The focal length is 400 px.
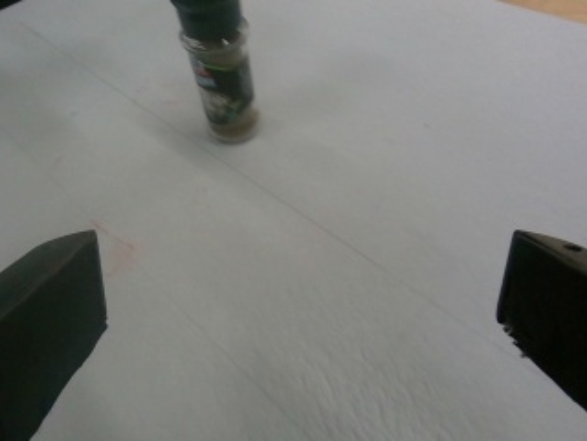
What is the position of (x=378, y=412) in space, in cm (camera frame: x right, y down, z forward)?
(3.9, 8.8, 18.6)

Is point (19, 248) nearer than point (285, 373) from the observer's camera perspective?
No

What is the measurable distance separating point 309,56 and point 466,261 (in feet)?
0.722

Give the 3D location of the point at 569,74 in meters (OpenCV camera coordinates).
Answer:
(0.207, -0.110, 0.315)

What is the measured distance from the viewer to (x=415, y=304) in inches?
8.48

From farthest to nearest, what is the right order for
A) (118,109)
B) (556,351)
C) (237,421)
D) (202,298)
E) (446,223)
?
(118,109)
(446,223)
(202,298)
(237,421)
(556,351)

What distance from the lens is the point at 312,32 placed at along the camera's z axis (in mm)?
368

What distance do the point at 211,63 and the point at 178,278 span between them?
0.424ft

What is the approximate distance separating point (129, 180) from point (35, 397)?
9.22 inches

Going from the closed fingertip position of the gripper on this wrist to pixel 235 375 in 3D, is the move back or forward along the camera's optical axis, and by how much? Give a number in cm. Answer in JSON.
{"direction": "forward", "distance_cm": 8.5}

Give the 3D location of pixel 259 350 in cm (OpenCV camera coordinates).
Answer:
(-1.8, 6.6, 20.4)

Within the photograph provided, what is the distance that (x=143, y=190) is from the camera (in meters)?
0.270

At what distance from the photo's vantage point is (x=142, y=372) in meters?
0.200

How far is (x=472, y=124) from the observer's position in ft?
0.953

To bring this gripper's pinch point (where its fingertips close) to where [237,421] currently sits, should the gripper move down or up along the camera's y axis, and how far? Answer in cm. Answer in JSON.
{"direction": "down", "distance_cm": 8.8}

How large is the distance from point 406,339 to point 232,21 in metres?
0.195

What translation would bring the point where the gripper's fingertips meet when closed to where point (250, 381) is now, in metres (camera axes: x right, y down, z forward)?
(-0.022, 0.073, 0.083)

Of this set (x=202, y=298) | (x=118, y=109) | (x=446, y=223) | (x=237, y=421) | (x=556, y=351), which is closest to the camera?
(x=556, y=351)

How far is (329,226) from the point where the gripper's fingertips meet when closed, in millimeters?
135

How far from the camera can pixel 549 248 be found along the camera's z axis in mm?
81

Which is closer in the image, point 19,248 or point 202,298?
point 202,298

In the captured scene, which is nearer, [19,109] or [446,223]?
[446,223]

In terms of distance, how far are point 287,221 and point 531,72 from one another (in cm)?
22.9

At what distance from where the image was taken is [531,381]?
0.193 metres

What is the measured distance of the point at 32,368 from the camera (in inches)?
2.35

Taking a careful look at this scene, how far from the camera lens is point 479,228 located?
24.1 centimetres

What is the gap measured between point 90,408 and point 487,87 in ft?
1.103
